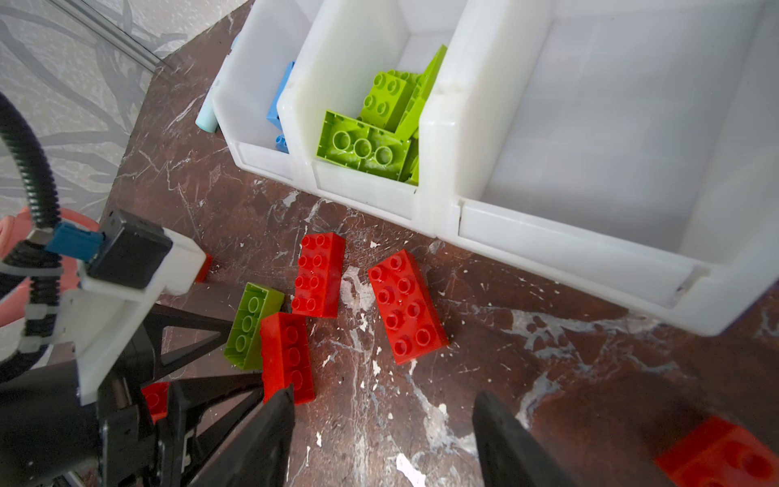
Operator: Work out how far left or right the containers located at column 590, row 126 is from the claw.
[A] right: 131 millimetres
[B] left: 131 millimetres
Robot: A
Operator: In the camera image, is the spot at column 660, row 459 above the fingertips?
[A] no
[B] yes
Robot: A
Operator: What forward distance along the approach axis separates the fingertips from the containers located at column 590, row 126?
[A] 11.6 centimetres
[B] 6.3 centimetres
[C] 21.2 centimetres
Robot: A
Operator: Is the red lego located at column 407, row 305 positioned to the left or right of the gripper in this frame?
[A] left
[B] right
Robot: B
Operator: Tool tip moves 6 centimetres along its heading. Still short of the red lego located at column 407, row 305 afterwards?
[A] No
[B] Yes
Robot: B
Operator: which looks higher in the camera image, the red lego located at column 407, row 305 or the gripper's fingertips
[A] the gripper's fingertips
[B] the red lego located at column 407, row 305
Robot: B
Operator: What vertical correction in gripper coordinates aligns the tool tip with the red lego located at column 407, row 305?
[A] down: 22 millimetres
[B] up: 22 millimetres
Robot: A
